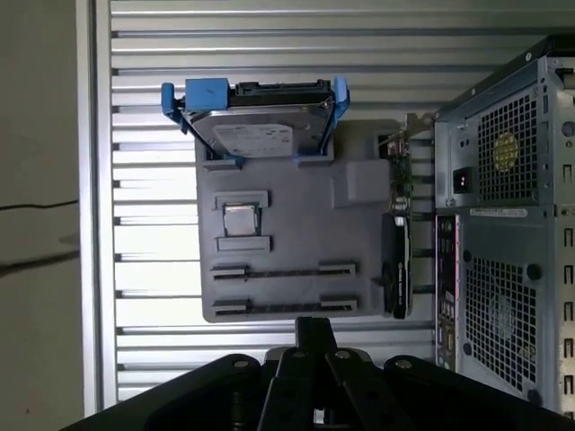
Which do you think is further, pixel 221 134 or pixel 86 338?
pixel 86 338

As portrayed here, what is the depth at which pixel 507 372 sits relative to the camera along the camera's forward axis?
0.847ft

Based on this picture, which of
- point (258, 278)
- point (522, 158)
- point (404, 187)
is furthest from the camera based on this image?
point (258, 278)

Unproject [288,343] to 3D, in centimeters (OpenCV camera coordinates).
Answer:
(0.1, 13.3, 38.0)

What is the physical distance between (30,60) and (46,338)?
911 millimetres

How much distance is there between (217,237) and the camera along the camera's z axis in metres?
0.36

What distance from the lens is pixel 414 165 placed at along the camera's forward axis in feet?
1.24

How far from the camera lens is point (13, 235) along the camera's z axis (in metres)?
1.14

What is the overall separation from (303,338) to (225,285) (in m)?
0.24

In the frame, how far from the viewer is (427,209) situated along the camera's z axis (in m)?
0.38

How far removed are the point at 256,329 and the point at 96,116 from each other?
0.940ft

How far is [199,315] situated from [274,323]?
0.08m

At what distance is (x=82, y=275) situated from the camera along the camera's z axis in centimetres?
37.5

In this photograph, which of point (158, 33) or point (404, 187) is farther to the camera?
point (158, 33)

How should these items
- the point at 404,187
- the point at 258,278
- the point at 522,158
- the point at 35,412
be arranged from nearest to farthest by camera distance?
the point at 522,158
the point at 404,187
the point at 258,278
the point at 35,412

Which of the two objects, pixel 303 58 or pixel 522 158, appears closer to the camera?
pixel 522 158

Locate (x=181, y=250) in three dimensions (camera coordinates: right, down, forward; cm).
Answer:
(-11.3, 3.3, 37.7)

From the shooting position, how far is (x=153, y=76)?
0.38 meters

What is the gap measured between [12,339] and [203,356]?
115.5cm

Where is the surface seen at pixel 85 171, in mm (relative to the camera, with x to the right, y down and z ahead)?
(-215, -51, 374)

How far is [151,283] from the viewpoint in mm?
377

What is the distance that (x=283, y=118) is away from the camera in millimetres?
239

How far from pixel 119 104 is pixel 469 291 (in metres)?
0.39
